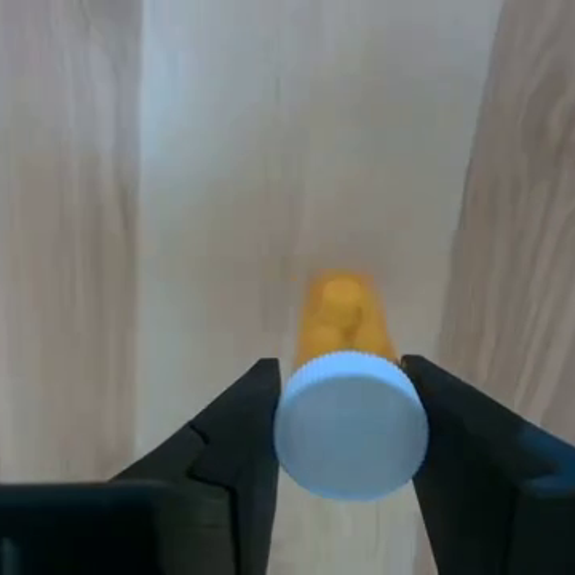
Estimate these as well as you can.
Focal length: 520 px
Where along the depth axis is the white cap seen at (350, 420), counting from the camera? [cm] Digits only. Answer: 8.2
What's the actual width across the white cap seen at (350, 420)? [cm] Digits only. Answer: 2.5
